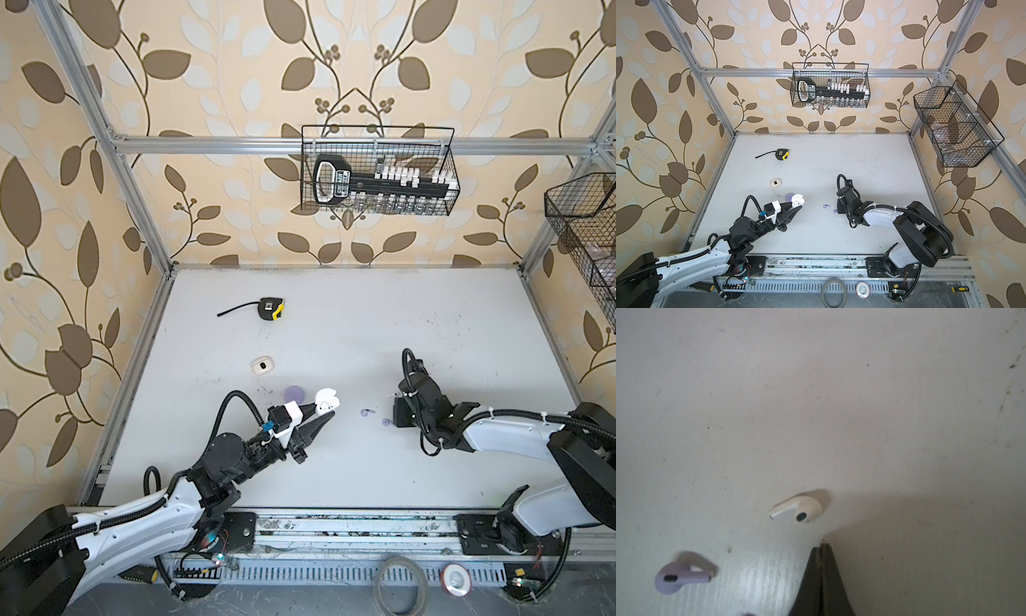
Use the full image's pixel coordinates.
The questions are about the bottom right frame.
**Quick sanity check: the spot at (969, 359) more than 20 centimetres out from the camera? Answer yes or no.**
No

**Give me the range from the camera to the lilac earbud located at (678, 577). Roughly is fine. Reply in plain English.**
Looks like 10 centimetres.

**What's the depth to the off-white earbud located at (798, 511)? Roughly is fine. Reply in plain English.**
Around 10 centimetres.

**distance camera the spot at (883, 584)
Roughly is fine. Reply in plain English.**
It's about 9 centimetres away.

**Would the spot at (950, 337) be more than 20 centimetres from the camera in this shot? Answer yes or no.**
No

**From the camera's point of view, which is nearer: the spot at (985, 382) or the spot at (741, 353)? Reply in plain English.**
The spot at (985, 382), by the look of it.

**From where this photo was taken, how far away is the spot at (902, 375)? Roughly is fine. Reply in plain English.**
Its depth is about 11 centimetres.

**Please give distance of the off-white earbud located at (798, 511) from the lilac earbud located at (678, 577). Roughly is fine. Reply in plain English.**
8 centimetres or so.

